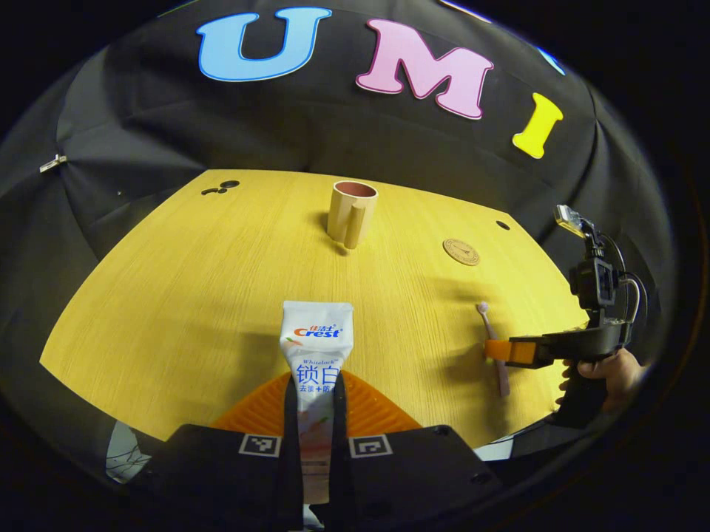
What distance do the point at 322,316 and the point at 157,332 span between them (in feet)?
0.78

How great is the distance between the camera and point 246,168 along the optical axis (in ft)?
1.99

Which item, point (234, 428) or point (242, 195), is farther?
point (242, 195)

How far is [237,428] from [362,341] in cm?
22.0

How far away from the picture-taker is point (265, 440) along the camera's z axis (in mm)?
57

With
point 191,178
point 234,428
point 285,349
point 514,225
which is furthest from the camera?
point 514,225

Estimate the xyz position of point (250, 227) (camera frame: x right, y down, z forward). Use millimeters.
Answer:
(-193, -83, 406)

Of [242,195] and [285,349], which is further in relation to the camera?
[242,195]

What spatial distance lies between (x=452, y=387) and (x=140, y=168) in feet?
3.05

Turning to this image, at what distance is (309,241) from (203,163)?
1.704 ft

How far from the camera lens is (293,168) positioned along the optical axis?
24.63 inches

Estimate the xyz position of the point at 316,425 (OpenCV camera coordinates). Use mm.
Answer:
(-16, 91, 92)

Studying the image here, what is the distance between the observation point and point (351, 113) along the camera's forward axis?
1.597 feet

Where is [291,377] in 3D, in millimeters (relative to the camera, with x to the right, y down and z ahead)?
(-35, 74, 119)

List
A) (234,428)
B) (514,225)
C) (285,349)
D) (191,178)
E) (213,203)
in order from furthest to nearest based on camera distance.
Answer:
(514,225), (191,178), (213,203), (285,349), (234,428)

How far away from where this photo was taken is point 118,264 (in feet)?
0.85

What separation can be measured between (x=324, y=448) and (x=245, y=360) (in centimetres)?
18.0

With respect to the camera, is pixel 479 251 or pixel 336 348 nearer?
pixel 336 348

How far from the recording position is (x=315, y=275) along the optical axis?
0.35 metres

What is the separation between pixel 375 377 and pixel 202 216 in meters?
0.46

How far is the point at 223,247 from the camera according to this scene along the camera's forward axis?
35.2 centimetres

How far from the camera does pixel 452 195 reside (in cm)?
70.5

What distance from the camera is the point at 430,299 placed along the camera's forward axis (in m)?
0.36
